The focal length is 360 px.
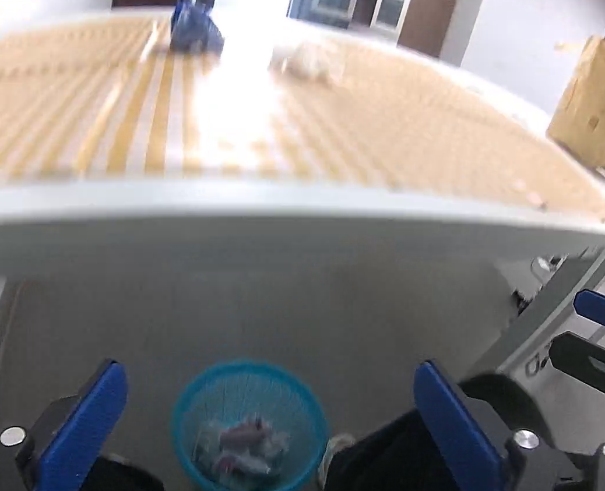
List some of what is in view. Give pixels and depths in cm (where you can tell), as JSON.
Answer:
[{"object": "grey floor", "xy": [323, 312], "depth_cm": 111.6}, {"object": "brown paper bag", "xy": [597, 108]}, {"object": "wastebasket", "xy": [250, 426], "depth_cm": 68.9}, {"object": "table", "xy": [242, 225], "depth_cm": 17.5}]

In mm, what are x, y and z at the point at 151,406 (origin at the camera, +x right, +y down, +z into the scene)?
(-362, 391, 748)

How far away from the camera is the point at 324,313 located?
1.116m

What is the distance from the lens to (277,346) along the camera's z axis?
98.0cm

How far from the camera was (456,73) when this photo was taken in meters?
1.126

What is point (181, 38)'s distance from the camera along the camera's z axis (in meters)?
0.397

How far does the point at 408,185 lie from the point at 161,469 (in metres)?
0.775

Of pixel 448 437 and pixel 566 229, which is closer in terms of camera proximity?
pixel 448 437

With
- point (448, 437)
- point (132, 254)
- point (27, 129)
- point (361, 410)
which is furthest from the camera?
point (361, 410)

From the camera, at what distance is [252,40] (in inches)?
22.68

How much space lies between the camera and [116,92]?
0.851 ft

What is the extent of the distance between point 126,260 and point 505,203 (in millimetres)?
289

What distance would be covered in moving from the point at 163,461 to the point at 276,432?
0.893ft

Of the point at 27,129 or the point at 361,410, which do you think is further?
the point at 361,410

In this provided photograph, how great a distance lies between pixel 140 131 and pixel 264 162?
8.6 centimetres

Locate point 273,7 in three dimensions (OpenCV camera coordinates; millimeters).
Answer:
(-247, -2506, 3155)

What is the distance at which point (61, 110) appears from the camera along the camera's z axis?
21.9 centimetres

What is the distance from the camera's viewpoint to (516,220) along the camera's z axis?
0.255 meters
